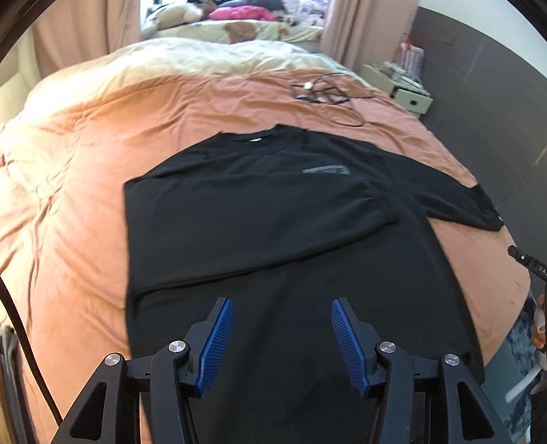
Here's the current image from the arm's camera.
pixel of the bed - [91, 169]
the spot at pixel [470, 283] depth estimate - 32.6cm
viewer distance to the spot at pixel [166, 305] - 27.4cm
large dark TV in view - No
